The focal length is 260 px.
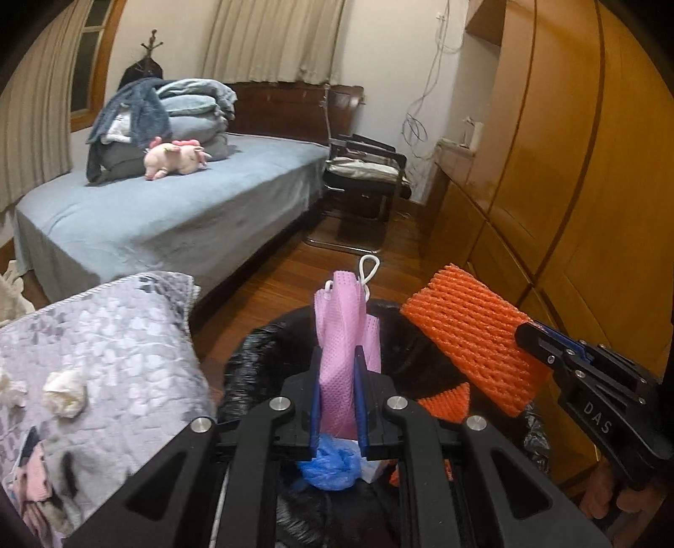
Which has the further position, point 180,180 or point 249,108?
point 249,108

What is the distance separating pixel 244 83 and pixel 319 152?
126.5 cm

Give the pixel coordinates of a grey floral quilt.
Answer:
(105,337)

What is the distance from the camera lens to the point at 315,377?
3.72 inches

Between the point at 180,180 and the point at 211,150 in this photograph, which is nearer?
the point at 180,180

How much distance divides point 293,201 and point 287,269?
0.376 m

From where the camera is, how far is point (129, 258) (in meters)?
0.458

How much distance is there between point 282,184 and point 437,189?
3.353 feet

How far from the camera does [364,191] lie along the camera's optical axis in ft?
4.270

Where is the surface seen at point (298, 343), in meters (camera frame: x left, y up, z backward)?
(0.041, -0.061, -0.274)

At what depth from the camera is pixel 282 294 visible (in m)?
1.120

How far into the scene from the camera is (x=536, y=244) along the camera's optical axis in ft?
1.319

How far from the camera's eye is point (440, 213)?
4.289 feet

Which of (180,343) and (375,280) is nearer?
(180,343)

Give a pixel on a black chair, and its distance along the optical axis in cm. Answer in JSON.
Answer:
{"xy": [362, 169], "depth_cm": 127.4}

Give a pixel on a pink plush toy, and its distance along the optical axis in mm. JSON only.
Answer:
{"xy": [175, 158], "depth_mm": 844}

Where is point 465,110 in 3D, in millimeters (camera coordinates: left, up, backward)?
(-1022, 1406, -1506)

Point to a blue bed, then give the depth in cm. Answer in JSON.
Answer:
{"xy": [169, 211], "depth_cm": 59.6}

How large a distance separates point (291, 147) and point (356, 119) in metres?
0.740

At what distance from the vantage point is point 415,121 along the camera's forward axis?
5.815ft

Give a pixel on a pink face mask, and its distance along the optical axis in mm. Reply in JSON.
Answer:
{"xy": [343, 321], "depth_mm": 123}

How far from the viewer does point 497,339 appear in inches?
6.18

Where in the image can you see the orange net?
(472,337)
